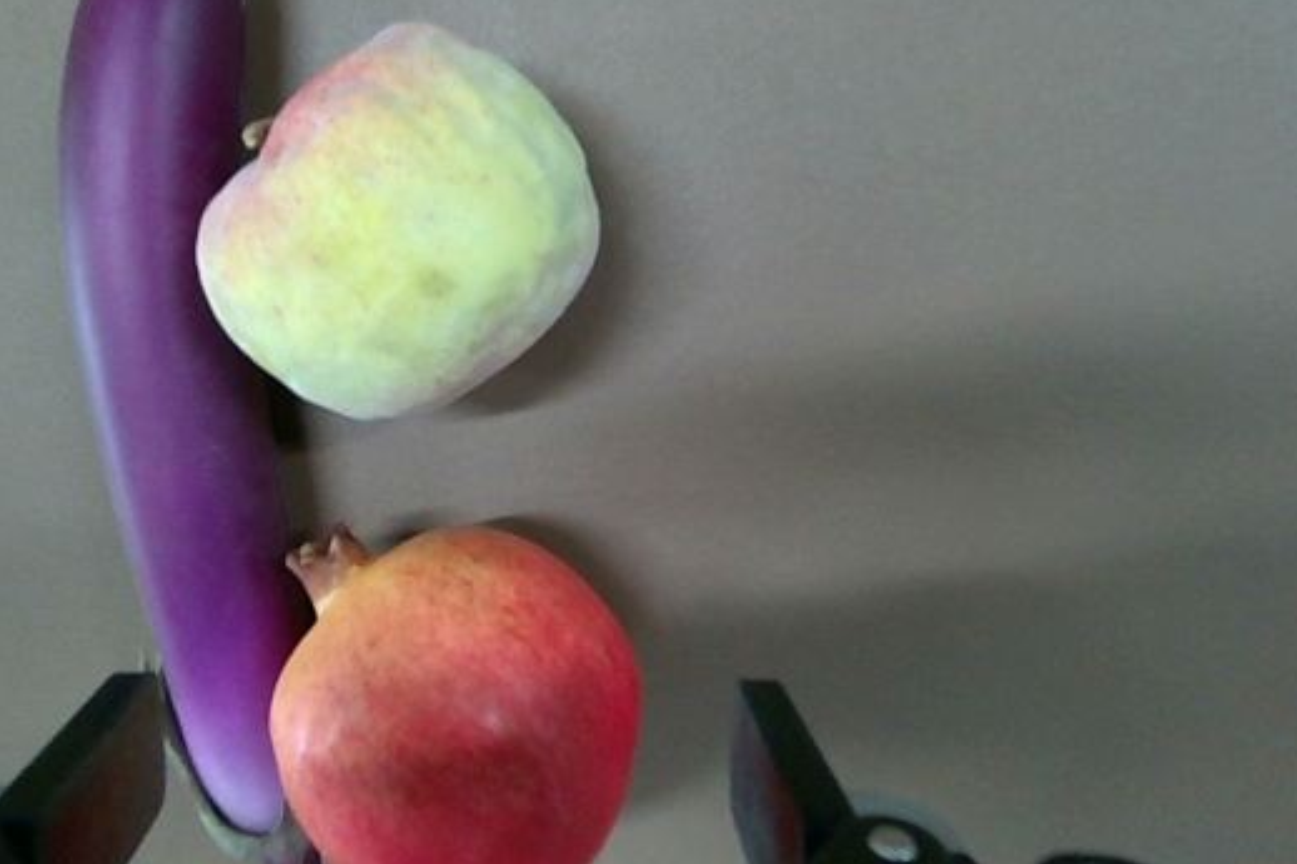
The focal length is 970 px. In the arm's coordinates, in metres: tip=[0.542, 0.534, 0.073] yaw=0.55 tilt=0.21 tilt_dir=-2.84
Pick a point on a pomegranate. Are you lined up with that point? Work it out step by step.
Pomegranate: pixel (459, 725)
Spot straight below the gripper: (473, 673)
Gap right in the picture: about -0.002 m
Gap up in the picture: about -0.008 m
Picture right, in the arm's axes = (cos(yaw), sin(yaw)) = (cos(0.55), sin(0.55)) = (0.853, 0.523)
Picture up, in the arm's axes = (-sin(yaw), cos(yaw)) = (-0.523, 0.853)
Move = gap right * picture right + gap up * picture up = -0.002 * (0.853, 0.523) + (-0.008) * (-0.523, 0.853) = (0.002, -0.008) m
New position = tip + move = (0.542, 0.534) + (0.002, -0.008) = (0.544, 0.526) m
Distance to move = sqrt(0.002^2 + (-0.008)^2) = 0.008 m
Lined up (within 0.02 m)? 0.008 < 0.02, so yes
